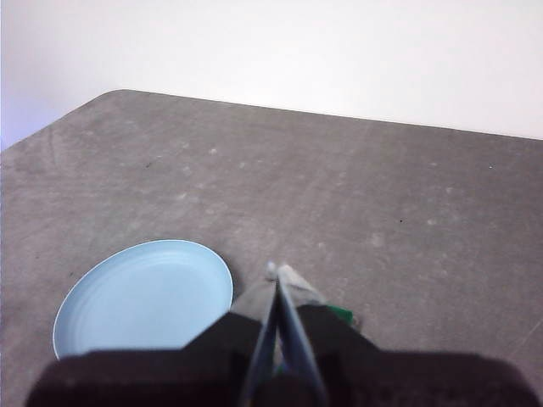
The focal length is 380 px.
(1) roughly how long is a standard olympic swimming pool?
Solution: it's about 50 metres long.
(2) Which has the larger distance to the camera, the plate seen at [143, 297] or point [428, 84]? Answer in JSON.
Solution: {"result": "point [428, 84]"}
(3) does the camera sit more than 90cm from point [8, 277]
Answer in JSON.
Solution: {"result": false}
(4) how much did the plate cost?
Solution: can't tell from a photo
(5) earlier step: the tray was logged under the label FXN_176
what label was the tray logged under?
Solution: FXN_176
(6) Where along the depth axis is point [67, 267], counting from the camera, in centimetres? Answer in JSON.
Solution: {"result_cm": 53.2}
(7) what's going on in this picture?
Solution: a gripper is over a dark grey-brown surface with a light blue plate on it and something whitish and green partly hidden behind the fingers.
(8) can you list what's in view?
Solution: a light blue plate, a dark tabletop, a pale wall, the gripper's dark fingers and a partly hidden whitish and green item.
